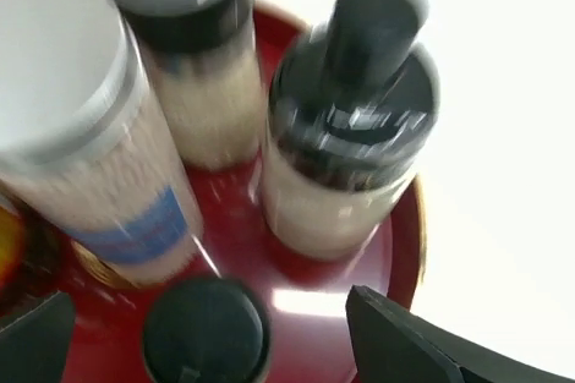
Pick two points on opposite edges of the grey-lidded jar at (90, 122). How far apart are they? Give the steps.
Physical span ≈ 5.4 cm
Edges: (25, 199), (140, 63)
Span in pixels = sqrt((140 - 25)^2 + (199 - 63)^2) = 178 px
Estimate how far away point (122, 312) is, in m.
0.257
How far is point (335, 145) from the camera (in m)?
0.156
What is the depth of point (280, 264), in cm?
25.7
